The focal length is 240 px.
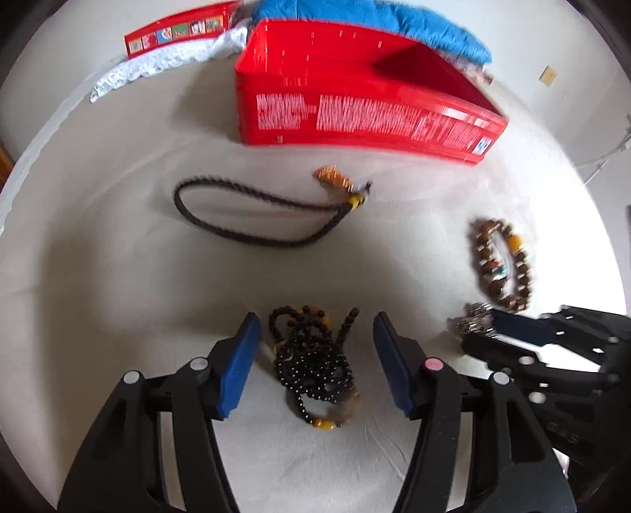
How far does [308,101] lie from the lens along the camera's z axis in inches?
5.64

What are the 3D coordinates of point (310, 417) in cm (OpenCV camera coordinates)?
(-0.3, 8.2, 10.7)

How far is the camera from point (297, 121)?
0.159 metres

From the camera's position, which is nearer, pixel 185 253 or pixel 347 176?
pixel 185 253

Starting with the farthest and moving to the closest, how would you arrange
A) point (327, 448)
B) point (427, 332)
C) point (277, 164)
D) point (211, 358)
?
point (277, 164)
point (427, 332)
point (327, 448)
point (211, 358)

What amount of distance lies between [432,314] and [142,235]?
20.0 centimetres

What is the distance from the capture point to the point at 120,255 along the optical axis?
12.7 centimetres

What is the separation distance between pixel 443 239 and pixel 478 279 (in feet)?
0.135

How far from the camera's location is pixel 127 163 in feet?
0.520

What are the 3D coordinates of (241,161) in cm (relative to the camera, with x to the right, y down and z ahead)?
(-5.7, -7.4, 16.8)

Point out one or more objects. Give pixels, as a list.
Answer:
- black bead strand (311,362)

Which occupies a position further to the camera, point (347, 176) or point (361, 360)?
point (347, 176)

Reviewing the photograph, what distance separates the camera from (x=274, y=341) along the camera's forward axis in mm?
122

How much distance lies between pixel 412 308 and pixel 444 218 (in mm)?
81

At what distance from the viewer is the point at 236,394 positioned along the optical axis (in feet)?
0.243

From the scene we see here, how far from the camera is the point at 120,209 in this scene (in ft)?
0.460

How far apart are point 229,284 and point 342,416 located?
0.317ft

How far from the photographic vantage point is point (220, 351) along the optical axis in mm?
83
